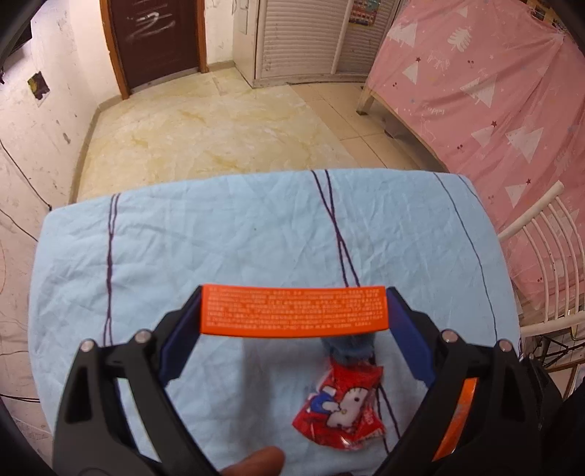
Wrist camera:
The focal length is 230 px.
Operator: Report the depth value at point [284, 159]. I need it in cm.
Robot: 124.1 cm
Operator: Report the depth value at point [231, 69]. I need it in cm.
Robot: 173.9 cm
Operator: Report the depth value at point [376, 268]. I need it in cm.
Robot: 17.8 cm
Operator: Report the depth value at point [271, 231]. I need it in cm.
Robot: 17.8 cm
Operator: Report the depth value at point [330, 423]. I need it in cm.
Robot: 9.7 cm
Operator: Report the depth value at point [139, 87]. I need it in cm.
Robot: 145.1 cm
